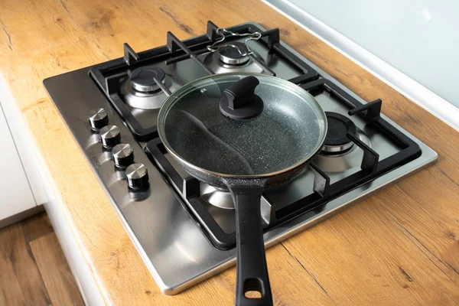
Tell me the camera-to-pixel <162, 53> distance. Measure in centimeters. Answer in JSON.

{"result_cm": 147}

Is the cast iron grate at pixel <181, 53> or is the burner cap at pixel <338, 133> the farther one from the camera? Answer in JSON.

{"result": "cast iron grate"}

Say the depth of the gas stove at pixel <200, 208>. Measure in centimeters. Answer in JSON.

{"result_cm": 113}

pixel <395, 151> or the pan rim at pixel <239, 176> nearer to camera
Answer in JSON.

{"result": "pan rim at pixel <239, 176>"}

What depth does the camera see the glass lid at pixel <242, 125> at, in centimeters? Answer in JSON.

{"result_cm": 116}

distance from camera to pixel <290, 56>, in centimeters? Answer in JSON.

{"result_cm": 146}

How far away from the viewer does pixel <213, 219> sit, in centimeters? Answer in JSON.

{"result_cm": 112}

